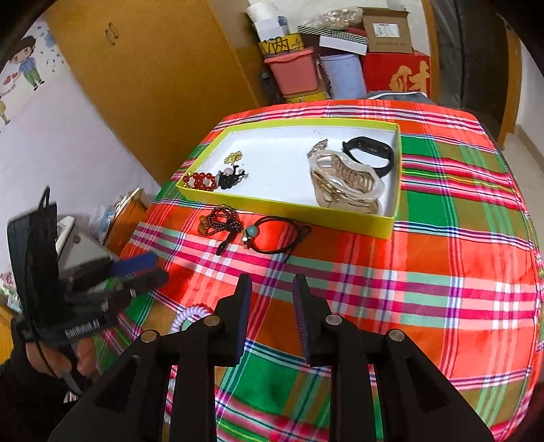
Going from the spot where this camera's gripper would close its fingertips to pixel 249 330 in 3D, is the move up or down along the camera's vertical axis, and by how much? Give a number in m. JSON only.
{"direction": "down", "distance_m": 0.051}

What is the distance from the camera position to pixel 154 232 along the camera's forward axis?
28.8 cm

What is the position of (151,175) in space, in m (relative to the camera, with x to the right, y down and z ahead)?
(-0.744, -0.329, 1.130)

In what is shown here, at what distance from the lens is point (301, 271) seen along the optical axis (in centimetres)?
18.0

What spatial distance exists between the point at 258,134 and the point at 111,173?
103.3cm

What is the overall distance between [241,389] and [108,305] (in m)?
0.126

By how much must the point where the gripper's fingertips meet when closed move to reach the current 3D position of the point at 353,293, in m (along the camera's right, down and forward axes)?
(0.065, 0.016, 0.024)

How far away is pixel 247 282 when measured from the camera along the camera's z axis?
10.9 cm

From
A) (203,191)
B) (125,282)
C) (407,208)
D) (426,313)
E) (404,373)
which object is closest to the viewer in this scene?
(404,373)

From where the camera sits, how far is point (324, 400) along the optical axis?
0.112 m

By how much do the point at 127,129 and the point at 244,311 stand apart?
1175 millimetres

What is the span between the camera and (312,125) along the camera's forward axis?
0.878 feet

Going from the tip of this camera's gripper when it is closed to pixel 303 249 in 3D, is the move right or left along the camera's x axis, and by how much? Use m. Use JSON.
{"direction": "right", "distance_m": 0.030}

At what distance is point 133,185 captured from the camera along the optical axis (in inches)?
40.46

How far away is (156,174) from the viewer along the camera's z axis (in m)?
1.114

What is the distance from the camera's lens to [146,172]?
1099 millimetres

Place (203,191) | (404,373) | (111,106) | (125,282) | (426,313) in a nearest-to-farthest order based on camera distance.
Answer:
1. (404,373)
2. (426,313)
3. (125,282)
4. (203,191)
5. (111,106)

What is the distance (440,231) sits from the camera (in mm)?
149

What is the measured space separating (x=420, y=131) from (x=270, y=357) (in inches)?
13.49

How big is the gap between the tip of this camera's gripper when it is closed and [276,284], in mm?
54

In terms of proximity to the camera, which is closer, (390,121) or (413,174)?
(413,174)

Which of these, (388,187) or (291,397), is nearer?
(291,397)

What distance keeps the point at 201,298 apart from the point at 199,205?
14.0cm

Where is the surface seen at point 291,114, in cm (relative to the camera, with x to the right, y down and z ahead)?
(4.0, -21.5, 35.4)

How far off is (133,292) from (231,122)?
0.408 m

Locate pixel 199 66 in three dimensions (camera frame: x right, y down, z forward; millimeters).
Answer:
(-254, -581, 553)
